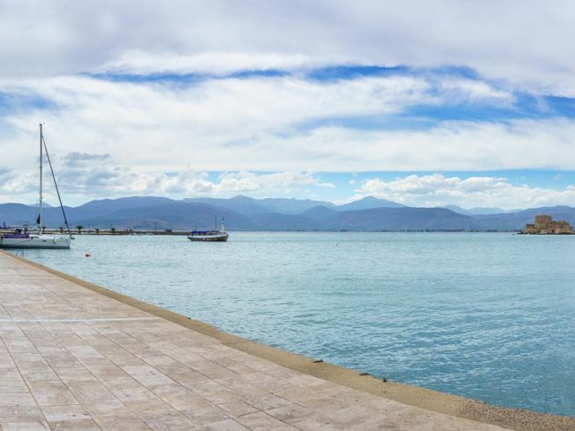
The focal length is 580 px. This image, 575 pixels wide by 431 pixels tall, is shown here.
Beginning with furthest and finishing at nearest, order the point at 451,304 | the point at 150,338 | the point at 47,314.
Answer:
the point at 451,304, the point at 47,314, the point at 150,338

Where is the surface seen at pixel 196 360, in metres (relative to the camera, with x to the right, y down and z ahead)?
(-1.28, 2.02, 7.99)

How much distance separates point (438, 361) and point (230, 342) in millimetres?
6784

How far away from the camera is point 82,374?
700cm

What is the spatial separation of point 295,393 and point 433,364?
820cm

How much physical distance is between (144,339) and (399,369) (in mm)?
6311

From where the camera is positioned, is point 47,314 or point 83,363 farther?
point 47,314

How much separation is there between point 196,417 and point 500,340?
14.2 m

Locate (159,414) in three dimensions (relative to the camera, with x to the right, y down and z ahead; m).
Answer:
(-1.27, 1.97, 5.66)

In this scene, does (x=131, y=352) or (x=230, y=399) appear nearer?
(x=230, y=399)

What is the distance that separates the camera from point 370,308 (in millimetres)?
24304

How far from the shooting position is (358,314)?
22.3 metres

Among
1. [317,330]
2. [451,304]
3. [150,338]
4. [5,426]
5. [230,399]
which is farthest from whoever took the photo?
[451,304]

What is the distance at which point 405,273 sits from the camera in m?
45.1

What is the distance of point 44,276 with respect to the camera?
66.0 feet

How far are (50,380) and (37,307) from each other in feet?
20.8

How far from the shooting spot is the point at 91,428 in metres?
5.15

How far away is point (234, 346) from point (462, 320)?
14283 millimetres

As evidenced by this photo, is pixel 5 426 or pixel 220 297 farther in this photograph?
pixel 220 297

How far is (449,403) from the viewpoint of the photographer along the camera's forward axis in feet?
21.1

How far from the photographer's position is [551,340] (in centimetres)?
1836

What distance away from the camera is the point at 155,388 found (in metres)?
6.55

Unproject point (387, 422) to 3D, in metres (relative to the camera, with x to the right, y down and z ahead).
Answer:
(0.96, 2.00, 5.63)
